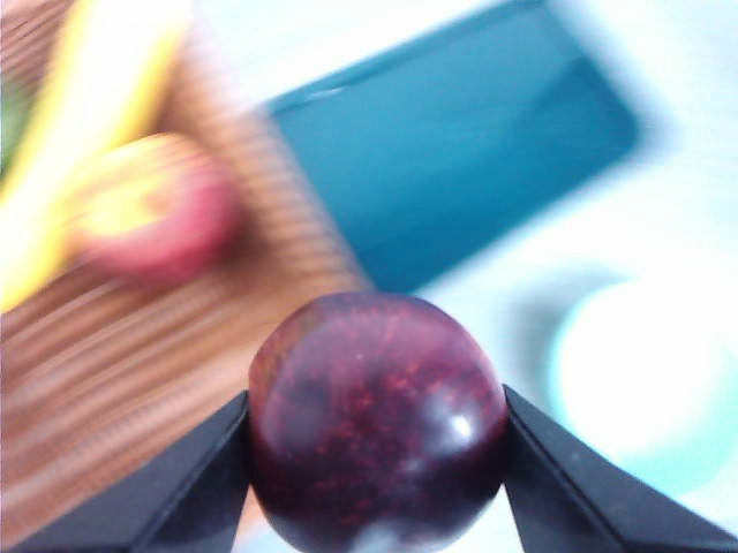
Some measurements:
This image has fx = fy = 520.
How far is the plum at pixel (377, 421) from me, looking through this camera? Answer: The depth is 9.4 centimeters.
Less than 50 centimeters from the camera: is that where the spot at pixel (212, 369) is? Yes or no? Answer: Yes
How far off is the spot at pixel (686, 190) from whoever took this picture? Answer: It's 38.2 centimeters away.
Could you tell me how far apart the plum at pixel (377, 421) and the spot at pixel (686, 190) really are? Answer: Straight line: 37.6 centimeters.
